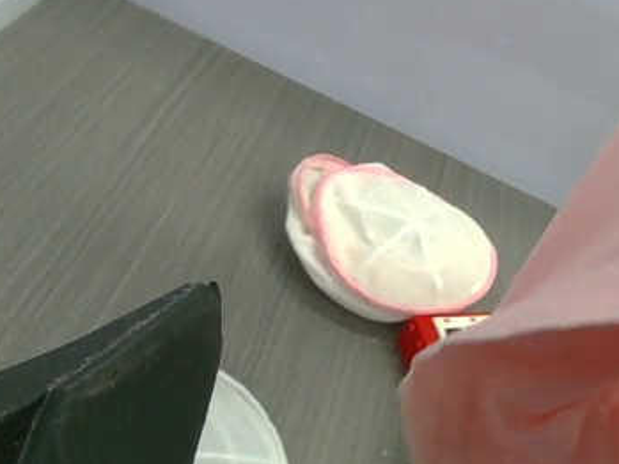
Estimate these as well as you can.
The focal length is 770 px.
In this image, is the spot at pixel (183, 162) over 33 cm away from the camera?
1. No 2. Yes

2

In this image, is the spot at pixel (11, 216) over 130 cm away from the camera?
1. Yes 2. No

2

In this image, is the spot at pixel (119, 447) over 20 cm away from the camera?
1. No 2. Yes

1

In this image, is the spot at pixel (23, 197) over 90 cm away from the camera?
1. No 2. Yes

1

In this image, is the spot at pixel (178, 305) over 20 cm away from the camera?
1. Yes 2. No

2

In this image, is the spot at pixel (449, 100) over 50 cm away from the camera?
1. Yes 2. No

1

Guess how far the spot at pixel (538, 441) is from the lens.
1. 13.7 cm 2. 8.5 cm 3. 35.9 cm 4. 22.2 cm

1

What distance is there between the spot at pixel (23, 197) and the spot at pixel (183, 162)?
1. 7.9 cm 2. 13.0 cm

2

